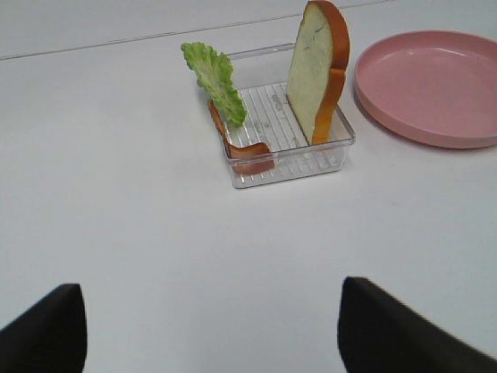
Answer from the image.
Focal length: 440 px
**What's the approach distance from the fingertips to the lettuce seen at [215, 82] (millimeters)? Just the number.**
443

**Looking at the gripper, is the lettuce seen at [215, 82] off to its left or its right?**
right

